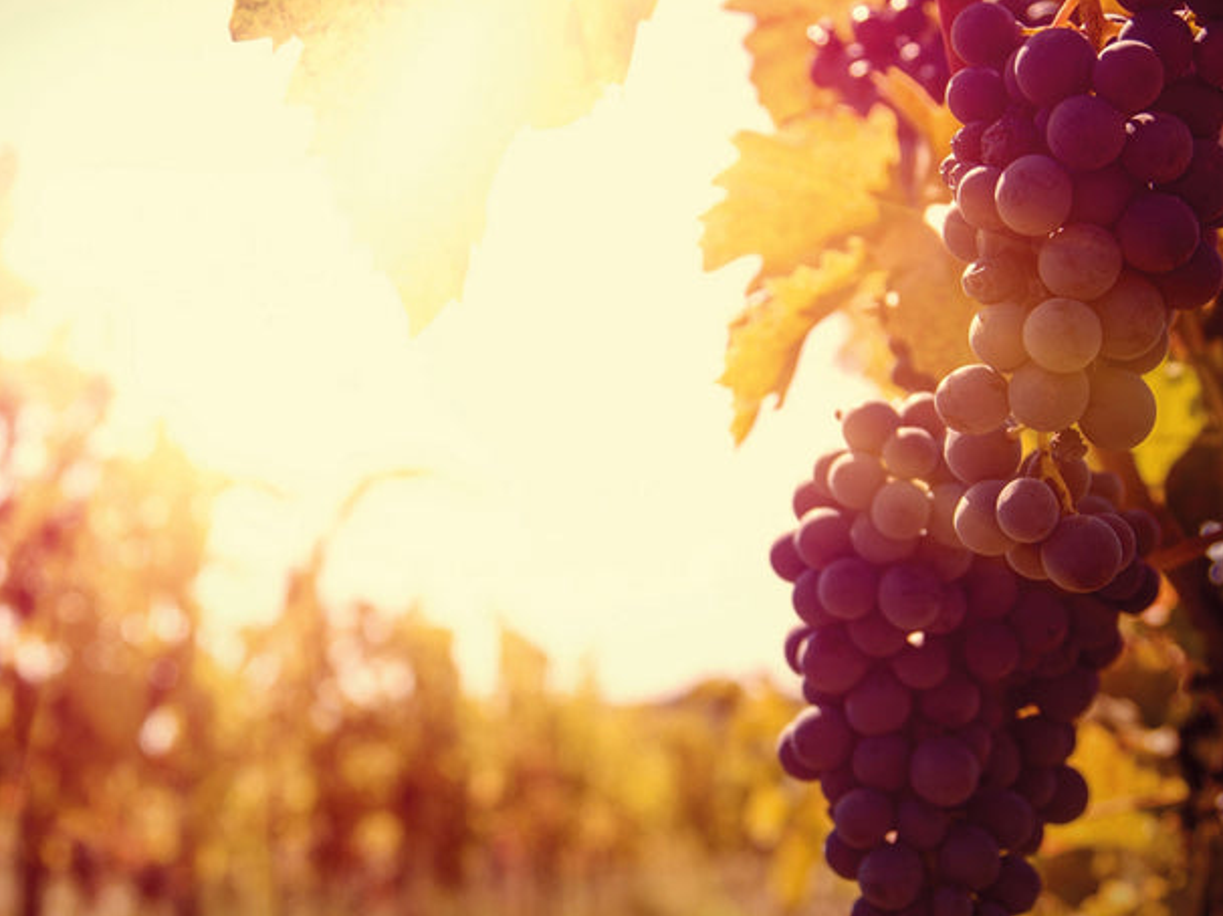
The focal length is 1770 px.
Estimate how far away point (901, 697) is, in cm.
44.0
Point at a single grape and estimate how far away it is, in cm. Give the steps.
Position in the image: (1032, 194)
Endpoints: (1020, 233), (1046, 156)
Apparent size = √((1046 − 1020)² + (233 − 156)²) = 81 px
Actual size ≈ 1.5 cm
Distance from the camera = focal length × actual size / apparent size = 1770 × 1.5 / 81 = 32.8 cm
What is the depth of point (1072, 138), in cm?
33.6
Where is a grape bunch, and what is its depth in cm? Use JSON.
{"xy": [1004, 438], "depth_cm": 37.2}
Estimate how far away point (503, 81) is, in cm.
44.2
